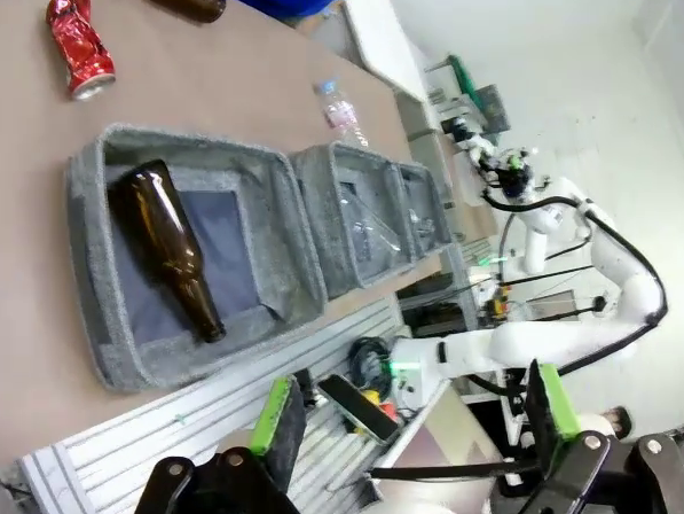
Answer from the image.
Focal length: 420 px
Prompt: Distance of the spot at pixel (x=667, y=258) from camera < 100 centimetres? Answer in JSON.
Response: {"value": false}

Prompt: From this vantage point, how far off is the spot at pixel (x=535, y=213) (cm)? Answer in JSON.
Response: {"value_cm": 107.3}

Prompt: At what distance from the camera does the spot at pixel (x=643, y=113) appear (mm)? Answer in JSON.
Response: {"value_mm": 2760}

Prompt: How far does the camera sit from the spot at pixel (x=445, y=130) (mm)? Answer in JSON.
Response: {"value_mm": 2169}

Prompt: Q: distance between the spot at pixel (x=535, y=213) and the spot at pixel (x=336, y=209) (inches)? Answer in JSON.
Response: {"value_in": 29.3}

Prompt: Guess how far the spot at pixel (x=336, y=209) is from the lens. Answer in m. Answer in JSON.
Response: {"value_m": 0.570}

